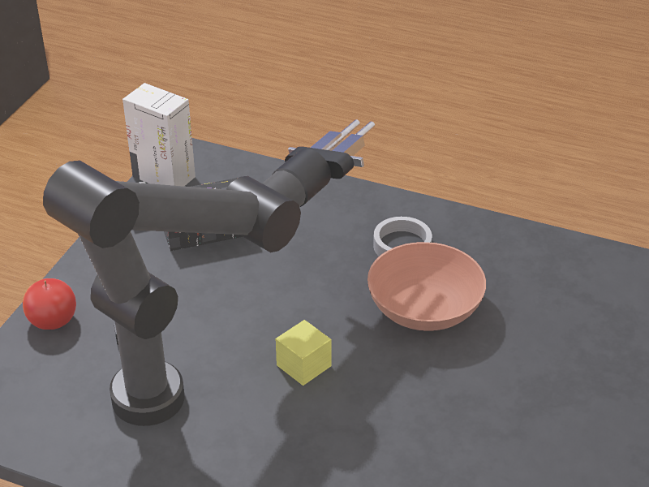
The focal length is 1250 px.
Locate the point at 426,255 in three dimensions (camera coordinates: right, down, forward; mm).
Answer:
(159, 18, 1958)

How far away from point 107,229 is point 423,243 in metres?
0.623

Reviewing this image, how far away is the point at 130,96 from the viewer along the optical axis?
207.9 centimetres

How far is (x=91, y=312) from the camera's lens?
191.8 cm

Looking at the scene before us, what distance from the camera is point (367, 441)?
1718 mm

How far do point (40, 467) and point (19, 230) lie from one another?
5.102ft

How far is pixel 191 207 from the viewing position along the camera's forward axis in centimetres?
158.9

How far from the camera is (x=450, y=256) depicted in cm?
194.8

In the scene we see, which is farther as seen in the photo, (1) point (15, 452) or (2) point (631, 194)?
(2) point (631, 194)

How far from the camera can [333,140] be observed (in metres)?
1.862

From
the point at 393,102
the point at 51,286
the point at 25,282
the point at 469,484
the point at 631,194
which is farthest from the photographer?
the point at 393,102

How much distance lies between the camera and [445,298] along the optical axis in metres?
1.932

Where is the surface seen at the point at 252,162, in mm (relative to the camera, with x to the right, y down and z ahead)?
(-127, -142, 2209)

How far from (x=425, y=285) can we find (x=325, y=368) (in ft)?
0.775

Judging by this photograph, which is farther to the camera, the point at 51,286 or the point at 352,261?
the point at 352,261

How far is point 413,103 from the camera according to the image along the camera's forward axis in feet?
11.753

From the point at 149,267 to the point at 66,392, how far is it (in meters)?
0.285
